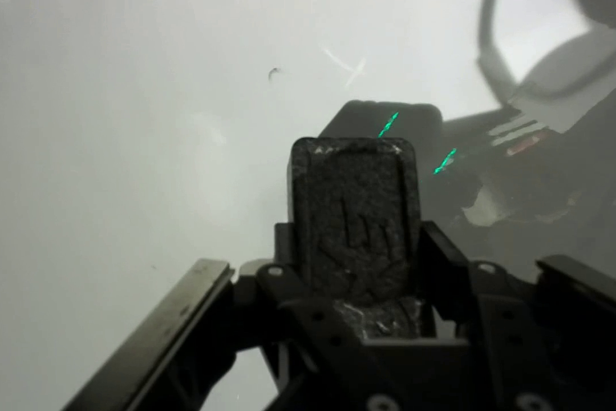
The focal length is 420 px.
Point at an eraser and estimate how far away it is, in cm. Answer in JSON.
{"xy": [355, 193], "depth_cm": 15.9}
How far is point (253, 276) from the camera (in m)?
0.13
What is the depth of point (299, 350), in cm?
9.5
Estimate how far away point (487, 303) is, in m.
0.10
